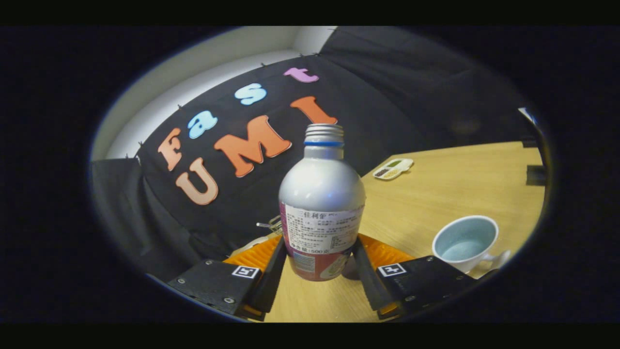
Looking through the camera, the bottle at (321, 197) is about 9.0 cm away.
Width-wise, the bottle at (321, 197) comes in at 5.7 cm.
